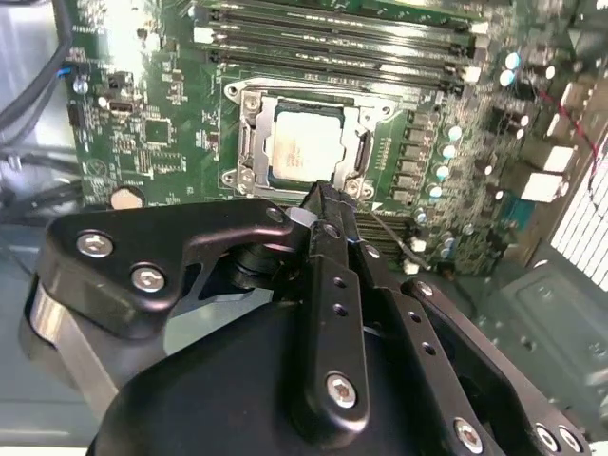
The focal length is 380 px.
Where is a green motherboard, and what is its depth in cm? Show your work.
Pixel: (404, 104)
Opposite edges: (75, 136), (543, 136)
Size in the image = 543 - 75 = 468 px
Real size: about 29.2 cm
Depth = focal length * real size / size in the image = 380 * 29.2 / 468 = 23.7 cm
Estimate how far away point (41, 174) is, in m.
0.26
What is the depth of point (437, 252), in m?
0.29
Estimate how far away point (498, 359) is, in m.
0.10
